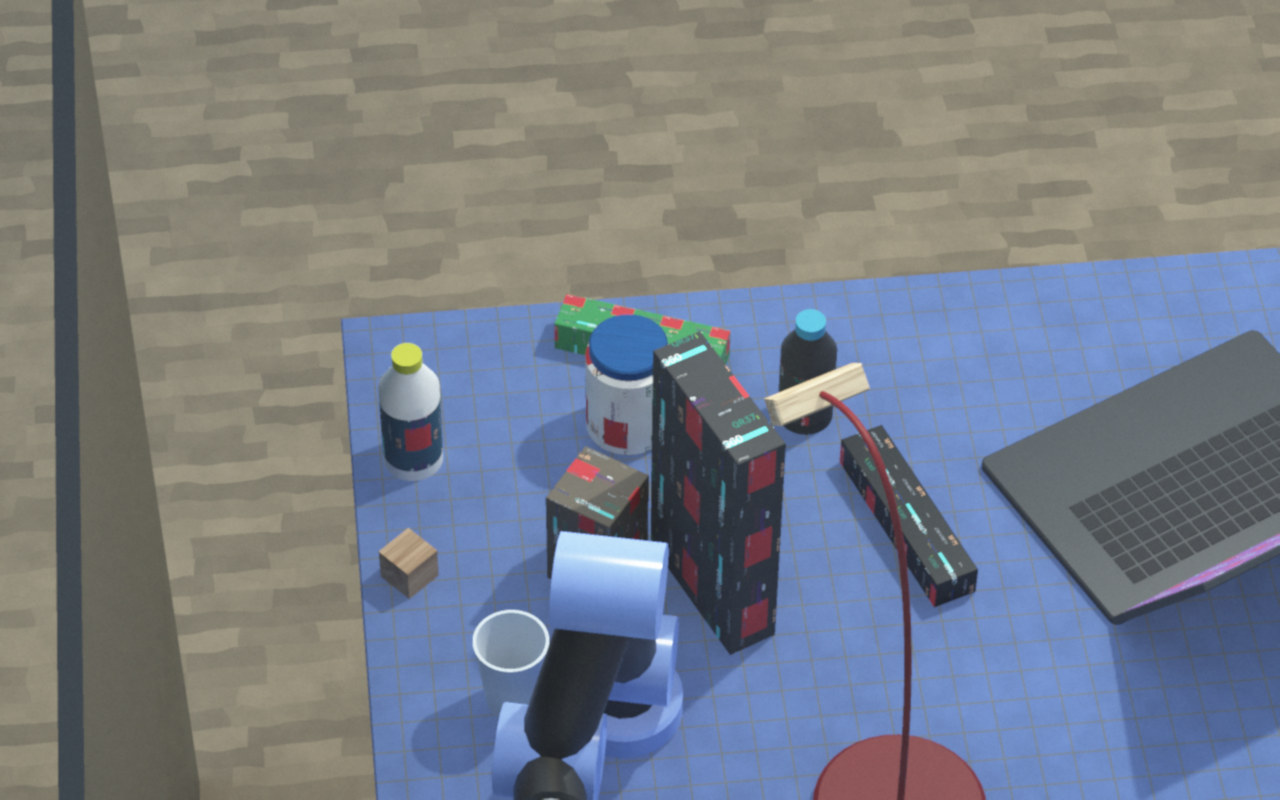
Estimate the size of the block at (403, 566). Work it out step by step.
True size ≈ 5.6 cm
Endpoints: (387, 580), (430, 545)
Size in the image = sqrt((430 - 387)^2 + (580 - 545)^2) = 55 px
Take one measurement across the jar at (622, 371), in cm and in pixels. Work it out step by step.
True size ≈ 14.5 cm
Endpoints: (610, 451), (632, 314)
Size in the image = sqrt((632 - 610)^2 + (451 - 314)^2) = 139 px
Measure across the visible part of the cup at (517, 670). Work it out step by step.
True size ≈ 9.0 cm
Endpoints: (503, 611), (526, 704)
Size in the image = sqrt((526 - 503)^2 + (704 - 611)^2) = 96 px
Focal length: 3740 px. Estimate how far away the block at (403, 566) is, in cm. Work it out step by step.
Depth = focal length * true size / size in the image = 3740 * 5.6 / 55 = 380.8 cm
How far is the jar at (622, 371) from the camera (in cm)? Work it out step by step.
Depth = focal length * true size / size in the image = 3740 * 14.5 / 139 = 390.1 cm
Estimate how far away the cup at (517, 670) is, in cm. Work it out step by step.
Depth = focal length * true size / size in the image = 3740 * 9.0 / 96 = 350.6 cm
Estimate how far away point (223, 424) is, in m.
4.90
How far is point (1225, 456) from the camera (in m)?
3.78
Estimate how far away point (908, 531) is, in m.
3.68
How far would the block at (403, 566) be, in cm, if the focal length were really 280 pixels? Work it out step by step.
Depth = focal length * true size / size in the image = 280 * 5.6 / 55 = 28.5 cm
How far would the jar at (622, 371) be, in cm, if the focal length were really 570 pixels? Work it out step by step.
Depth = focal length * true size / size in the image = 570 * 14.5 / 139 = 59.5 cm
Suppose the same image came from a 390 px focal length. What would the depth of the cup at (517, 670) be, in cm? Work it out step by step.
Depth = focal length * true size / size in the image = 390 * 9.0 / 96 = 36.6 cm
